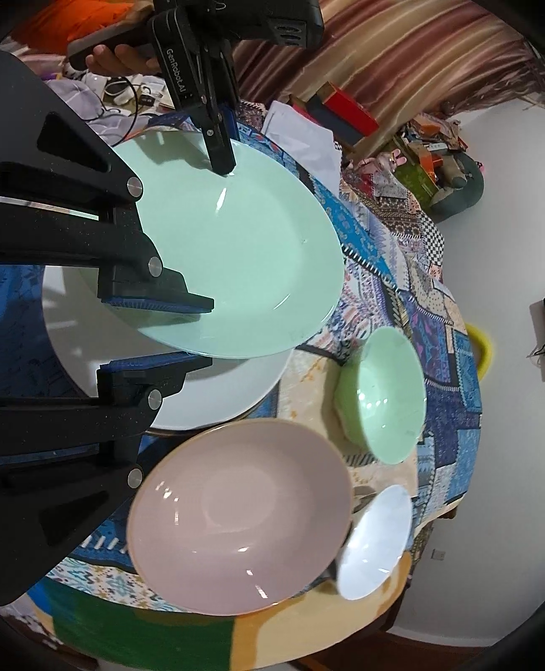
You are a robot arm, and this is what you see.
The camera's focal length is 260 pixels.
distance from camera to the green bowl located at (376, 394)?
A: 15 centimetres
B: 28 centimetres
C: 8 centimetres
B
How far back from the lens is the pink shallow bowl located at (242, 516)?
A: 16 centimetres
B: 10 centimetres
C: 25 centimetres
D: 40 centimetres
A
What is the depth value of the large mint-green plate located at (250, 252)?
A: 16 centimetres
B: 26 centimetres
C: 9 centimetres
A
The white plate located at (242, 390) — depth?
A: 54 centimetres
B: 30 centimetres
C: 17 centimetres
C
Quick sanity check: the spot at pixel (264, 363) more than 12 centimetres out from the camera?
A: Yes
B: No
A
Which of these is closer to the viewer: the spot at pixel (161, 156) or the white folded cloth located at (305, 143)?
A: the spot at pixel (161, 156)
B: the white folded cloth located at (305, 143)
A
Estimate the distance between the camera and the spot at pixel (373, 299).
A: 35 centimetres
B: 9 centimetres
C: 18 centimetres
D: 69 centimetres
A
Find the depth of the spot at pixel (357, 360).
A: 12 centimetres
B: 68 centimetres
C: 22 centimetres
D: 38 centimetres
C
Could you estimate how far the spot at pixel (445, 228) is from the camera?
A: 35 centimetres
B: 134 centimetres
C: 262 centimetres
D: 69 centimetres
B
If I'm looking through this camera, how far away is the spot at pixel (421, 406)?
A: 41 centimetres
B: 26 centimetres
B
